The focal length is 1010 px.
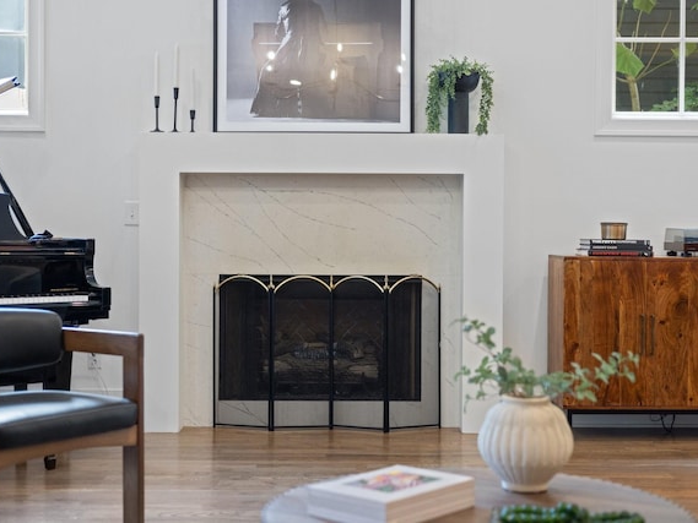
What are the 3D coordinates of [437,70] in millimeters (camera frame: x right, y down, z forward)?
(444, -963, 5079)

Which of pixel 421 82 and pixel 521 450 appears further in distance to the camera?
pixel 421 82

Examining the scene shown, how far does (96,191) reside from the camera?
17.2ft

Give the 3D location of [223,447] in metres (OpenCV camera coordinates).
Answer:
(-0.58, 0.86, 4.65)

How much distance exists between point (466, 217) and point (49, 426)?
2.76 meters

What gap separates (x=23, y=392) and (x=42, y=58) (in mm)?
2641

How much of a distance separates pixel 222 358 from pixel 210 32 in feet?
5.52

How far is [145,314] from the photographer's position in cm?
502

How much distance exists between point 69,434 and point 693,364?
3.13 meters

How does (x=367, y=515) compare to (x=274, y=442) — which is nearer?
(x=367, y=515)

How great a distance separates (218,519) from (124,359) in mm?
734

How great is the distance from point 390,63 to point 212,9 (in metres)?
0.96

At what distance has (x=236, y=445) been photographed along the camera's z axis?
4707 mm

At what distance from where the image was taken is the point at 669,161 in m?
5.24

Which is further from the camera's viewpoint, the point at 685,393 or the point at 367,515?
the point at 685,393

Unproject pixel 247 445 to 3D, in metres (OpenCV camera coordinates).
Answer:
(-0.47, 0.86, 4.71)

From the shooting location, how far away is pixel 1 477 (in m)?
4.11

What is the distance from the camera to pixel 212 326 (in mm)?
5221

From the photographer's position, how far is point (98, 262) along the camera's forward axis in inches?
207

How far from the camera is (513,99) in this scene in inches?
206

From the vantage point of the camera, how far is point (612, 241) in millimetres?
4885
